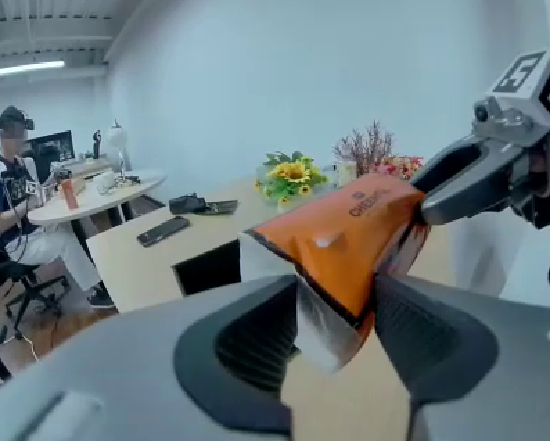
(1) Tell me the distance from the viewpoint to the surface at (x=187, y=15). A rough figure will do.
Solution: 135 cm
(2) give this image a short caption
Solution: gripper holding an orange packet
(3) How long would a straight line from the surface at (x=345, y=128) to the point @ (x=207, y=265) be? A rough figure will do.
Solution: 91 cm
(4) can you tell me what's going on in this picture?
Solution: a robot gripper is holding an orange packet over a light wooden table, with flowers on the table and a person sitting at another table in the background.
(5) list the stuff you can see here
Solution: orange packet, gripper jaws, flowers, tables, black items, seated person, chair
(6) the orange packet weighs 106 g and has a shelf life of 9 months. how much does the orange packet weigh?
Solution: the orange packet weighs 106 g.
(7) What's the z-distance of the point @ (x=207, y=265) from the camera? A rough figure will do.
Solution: 41 cm
